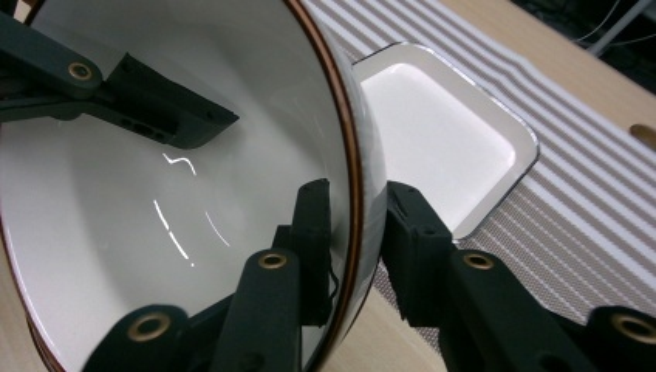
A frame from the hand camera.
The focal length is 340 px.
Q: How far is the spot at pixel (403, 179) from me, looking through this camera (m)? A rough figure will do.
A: 0.24 meters
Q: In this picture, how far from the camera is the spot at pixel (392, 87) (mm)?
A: 289 millimeters
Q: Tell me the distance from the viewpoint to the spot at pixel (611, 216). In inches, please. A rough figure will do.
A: 10 inches
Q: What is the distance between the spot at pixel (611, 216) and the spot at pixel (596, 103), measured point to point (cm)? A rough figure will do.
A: 14 centimeters
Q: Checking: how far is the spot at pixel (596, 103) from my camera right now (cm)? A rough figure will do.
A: 34 centimeters
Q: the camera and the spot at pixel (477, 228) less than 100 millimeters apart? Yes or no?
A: no
